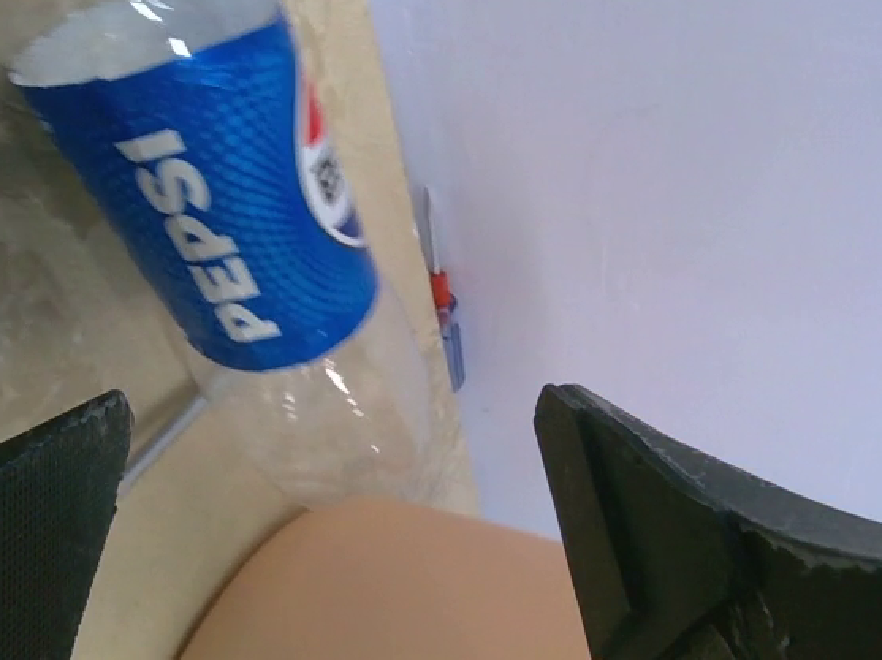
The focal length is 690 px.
Depth to the blue Pepsi label, please. In cm, please. A rough figure will do. Answer: 12
Depth to the plastic bottle, please. In cm, please. A rough figure will do. Answer: 11
How broad is the blue Pepsi label? In cm, please. A rough figure will do. Answer: 5
